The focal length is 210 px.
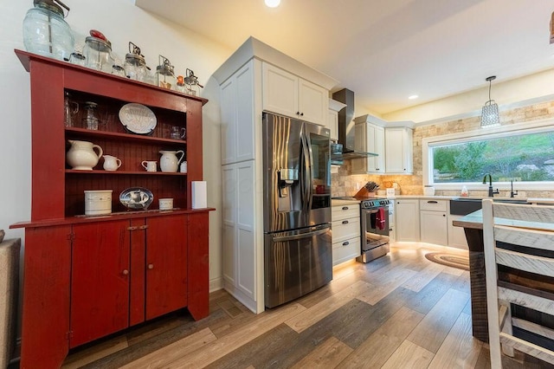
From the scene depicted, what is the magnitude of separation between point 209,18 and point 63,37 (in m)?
1.21

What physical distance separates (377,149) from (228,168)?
321 cm

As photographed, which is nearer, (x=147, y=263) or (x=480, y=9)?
(x=147, y=263)

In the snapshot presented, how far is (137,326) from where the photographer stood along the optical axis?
1741mm

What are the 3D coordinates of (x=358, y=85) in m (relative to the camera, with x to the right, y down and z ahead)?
(1.41, -1.71, 3.59)

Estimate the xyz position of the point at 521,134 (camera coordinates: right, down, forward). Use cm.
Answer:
(397, -81, 337)

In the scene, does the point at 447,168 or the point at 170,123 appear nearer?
the point at 170,123

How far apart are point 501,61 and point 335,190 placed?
287 centimetres

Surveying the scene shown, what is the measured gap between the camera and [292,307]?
2.02 m

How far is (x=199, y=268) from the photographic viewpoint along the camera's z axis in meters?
1.83

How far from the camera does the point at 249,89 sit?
1954 millimetres

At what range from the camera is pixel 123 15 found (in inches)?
75.0

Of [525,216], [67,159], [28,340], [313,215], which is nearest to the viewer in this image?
[525,216]

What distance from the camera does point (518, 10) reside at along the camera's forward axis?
2014 millimetres

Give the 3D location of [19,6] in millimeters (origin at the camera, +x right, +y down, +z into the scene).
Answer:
(-1893, -1308, 1527)

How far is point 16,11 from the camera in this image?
1.52 meters

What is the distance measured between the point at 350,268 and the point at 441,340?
4.74 ft

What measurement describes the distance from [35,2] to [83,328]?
217 centimetres

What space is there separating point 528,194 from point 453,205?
105 centimetres

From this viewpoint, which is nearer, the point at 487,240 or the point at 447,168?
the point at 487,240

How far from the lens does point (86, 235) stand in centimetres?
139

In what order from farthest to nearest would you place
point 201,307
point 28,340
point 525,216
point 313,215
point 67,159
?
point 313,215 > point 201,307 > point 67,159 > point 28,340 > point 525,216

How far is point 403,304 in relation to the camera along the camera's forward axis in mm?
2008
